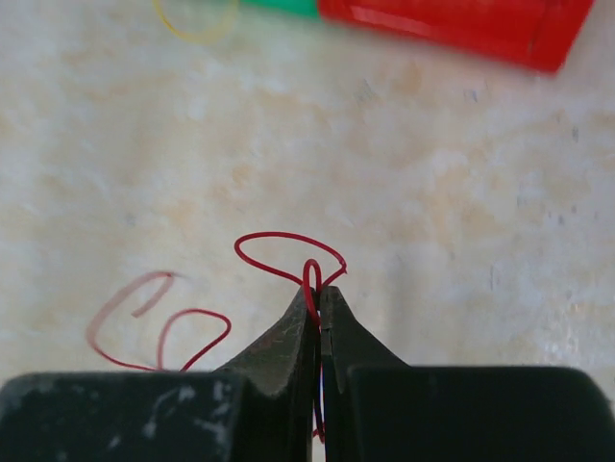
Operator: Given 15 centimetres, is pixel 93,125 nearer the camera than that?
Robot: No
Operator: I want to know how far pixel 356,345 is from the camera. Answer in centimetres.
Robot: 8.8 centimetres.
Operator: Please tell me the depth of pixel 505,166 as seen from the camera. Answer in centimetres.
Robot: The camera is 20.5 centimetres from pixel 505,166.
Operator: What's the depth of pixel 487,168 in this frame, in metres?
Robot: 0.208 metres or so.
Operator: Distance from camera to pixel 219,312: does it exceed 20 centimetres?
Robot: Yes
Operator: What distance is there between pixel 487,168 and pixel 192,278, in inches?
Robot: They're about 7.2 inches apart.
